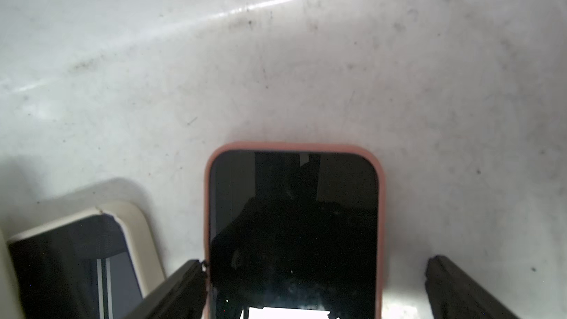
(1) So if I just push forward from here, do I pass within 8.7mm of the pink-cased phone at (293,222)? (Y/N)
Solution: N.
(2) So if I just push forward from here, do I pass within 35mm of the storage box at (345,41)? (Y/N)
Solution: N.
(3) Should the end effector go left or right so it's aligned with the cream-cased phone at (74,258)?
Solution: Left.
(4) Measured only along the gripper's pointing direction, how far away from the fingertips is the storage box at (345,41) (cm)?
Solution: 4cm.
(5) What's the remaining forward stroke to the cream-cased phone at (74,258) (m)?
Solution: 0.01m.
